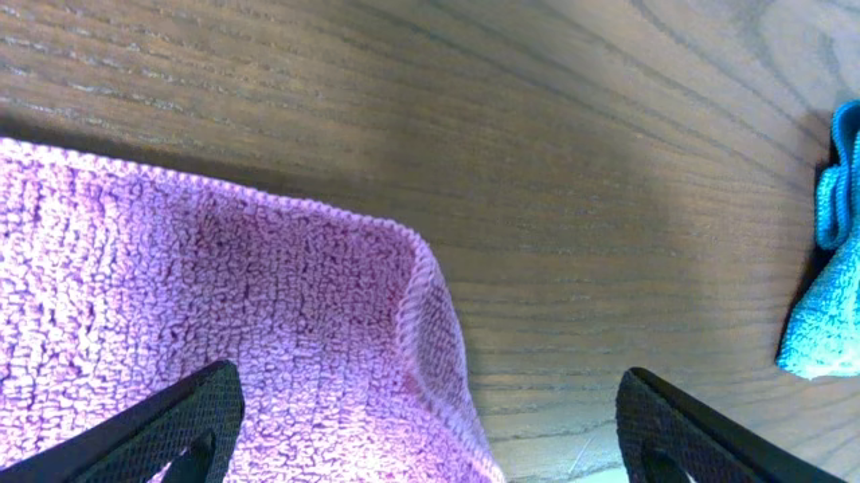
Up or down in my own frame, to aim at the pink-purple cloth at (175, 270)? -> up
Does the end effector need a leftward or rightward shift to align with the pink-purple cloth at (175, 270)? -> left
